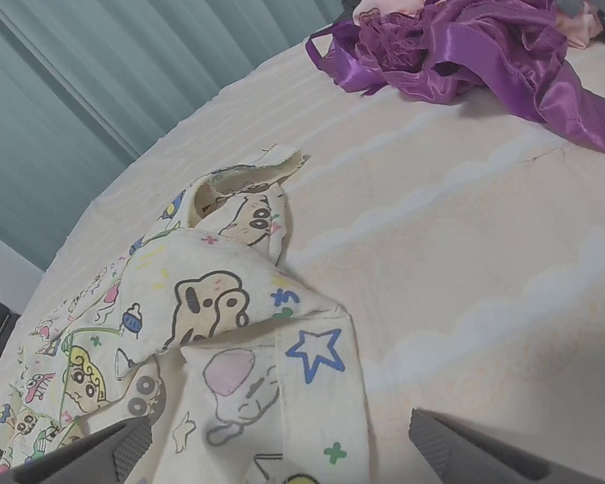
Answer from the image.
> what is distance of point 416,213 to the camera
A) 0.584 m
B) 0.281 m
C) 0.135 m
C)
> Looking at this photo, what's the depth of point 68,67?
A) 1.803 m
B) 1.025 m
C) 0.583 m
B)
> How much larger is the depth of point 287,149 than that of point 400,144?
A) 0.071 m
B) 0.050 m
B)
